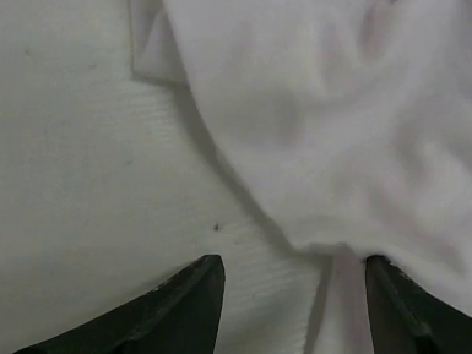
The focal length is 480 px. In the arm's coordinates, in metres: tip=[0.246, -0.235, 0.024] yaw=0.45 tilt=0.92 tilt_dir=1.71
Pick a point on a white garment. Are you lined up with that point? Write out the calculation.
White garment: pixel (461, 96)
Where the gripper would land if lowered vertically: (278, 261)
Error right in the image ≈ 0.055 m
Error up in the image ≈ 0.054 m
Image right, in the arm's axes = (cos(yaw), sin(yaw)) = (cos(0.45), sin(0.45)) = (0.900, 0.435)
Image up, in the arm's axes = (-sin(yaw), cos(yaw)) = (-0.435, 0.900)
Move = error right · image right + error up · image up = 0.055 · (0.900, 0.435) + 0.054 · (-0.435, 0.900) = (0.026, 0.073) m
Target = tip + move = (0.246, -0.235) + (0.026, 0.073) = (0.272, -0.162) m
Distance to move = √(0.026² + 0.073²) = 0.077 m
Lined up (within 0.02 m)? 0.077 ≥ 0.02, so no
